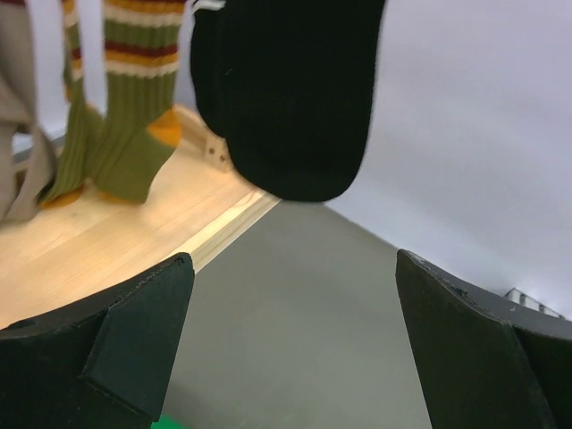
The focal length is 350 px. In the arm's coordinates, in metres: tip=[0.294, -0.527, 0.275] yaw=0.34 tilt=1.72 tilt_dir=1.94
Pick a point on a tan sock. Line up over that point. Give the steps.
Tan sock: at (7, 186)
Spot straight below the gripper: below the image
Error right in the image ≈ -0.273 m
Error up in the image ≈ 0.196 m
Image right, in the arm's axes = (cos(yaw), sin(yaw)) = (cos(0.34), sin(0.34)) = (0.943, 0.333)
Image up, in the arm's axes = (-sin(yaw), cos(yaw)) = (-0.333, 0.943)
Move = error right · image right + error up · image up = -0.273 · (0.943, 0.333) + 0.196 · (-0.333, 0.943) = (-0.323, 0.094) m
Target = tip + move = (0.294, -0.527) + (-0.323, 0.094) = (-0.029, -0.433) m
Distance to move = √((-0.323)² + 0.094²) = 0.336 m
Lined up to begin with (within 0.02 m)? 0.336 ≥ 0.02, so no
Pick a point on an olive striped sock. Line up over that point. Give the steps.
Olive striped sock: at (125, 107)
Spot straight below the gripper: below the image
Error right in the image ≈ -0.169 m
Error up in the image ≈ 0.265 m
Image right, in the arm's axes = (cos(yaw), sin(yaw)) = (cos(0.34), sin(0.34)) = (0.943, 0.333)
Image up, in the arm's axes = (-sin(yaw), cos(yaw)) = (-0.333, 0.943)
Move = error right · image right + error up · image up = -0.169 · (0.943, 0.333) + 0.265 · (-0.333, 0.943) = (-0.248, 0.194) m
Target = tip + move = (0.294, -0.527) + (-0.248, 0.194) = (0.046, -0.333) m
Distance to move = √((-0.248)² + 0.194²) = 0.315 m
Lined up to begin with (within 0.02 m)? 0.315 ≥ 0.02, so no
